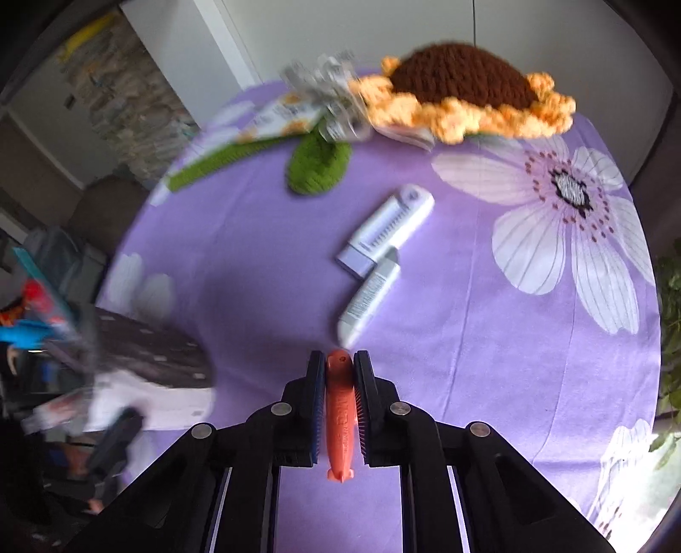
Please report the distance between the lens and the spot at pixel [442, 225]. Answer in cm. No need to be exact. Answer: approx. 17 cm
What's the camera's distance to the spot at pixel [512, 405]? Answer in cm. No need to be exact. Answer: approx. 11 cm
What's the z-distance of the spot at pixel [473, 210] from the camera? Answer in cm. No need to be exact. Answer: approx. 16 cm
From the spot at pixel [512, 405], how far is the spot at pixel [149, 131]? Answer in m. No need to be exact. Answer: approx. 1.36 m
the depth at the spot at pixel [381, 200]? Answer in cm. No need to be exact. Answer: approx. 18 cm
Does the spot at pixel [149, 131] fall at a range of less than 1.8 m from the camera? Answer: yes
